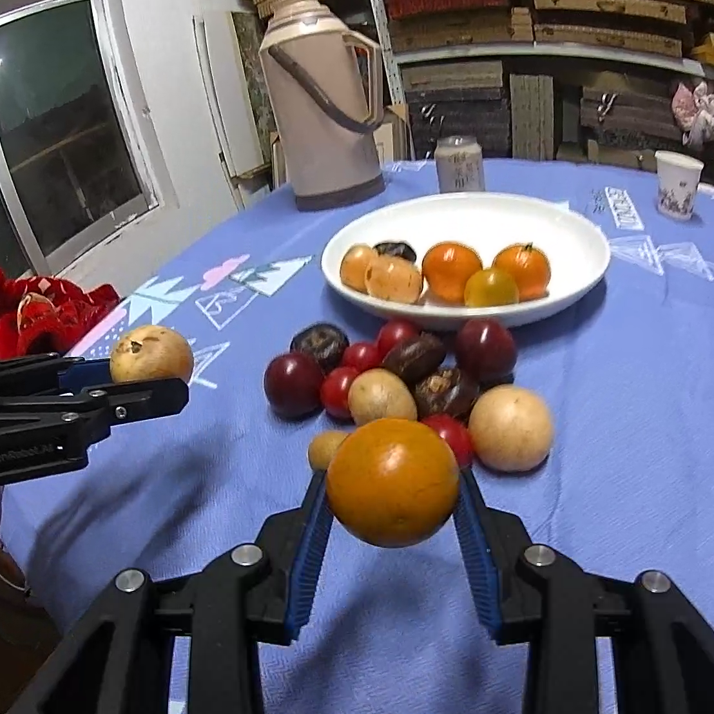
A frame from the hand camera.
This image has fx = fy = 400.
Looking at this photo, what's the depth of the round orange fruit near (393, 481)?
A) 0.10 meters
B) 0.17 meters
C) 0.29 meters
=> A)
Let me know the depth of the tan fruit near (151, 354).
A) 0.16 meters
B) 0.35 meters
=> A)
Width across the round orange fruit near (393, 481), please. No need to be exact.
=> 0.04 meters
